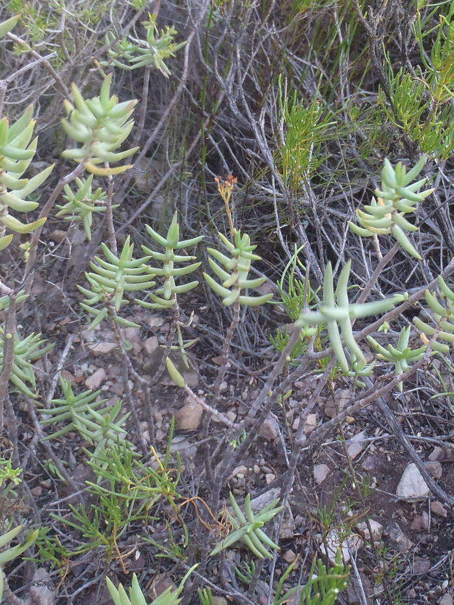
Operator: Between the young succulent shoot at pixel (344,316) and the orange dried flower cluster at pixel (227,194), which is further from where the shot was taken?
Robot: the orange dried flower cluster
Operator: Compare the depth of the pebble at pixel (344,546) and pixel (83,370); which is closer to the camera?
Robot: the pebble at pixel (344,546)
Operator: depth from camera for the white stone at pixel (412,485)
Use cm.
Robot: about 92.6 centimetres
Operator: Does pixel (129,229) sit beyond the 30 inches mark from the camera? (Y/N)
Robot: Y
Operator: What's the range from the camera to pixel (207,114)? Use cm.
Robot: about 111.2 centimetres
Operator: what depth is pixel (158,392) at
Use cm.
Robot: about 103.0 centimetres
